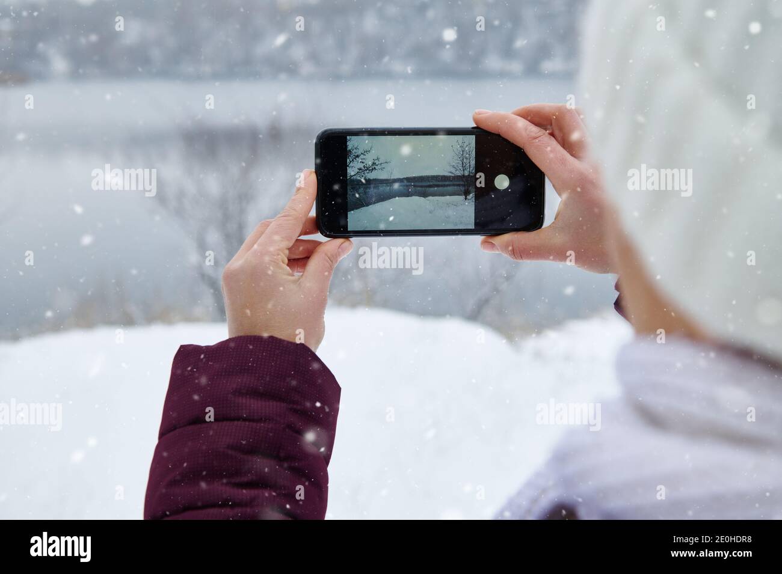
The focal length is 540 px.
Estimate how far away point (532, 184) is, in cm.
34.0
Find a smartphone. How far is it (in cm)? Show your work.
Position in the image: (424, 183)
Edges: (318, 179), (544, 188)
Apparent span = √((544 - 318)² + (188 - 179)²) = 226 px
True span ≈ 14.2 cm
Distance from the camera = focal length · true span / apparent span = 540 · 14.2 / 226 = 33.9 cm
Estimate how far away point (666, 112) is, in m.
0.168
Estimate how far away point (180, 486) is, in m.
0.238
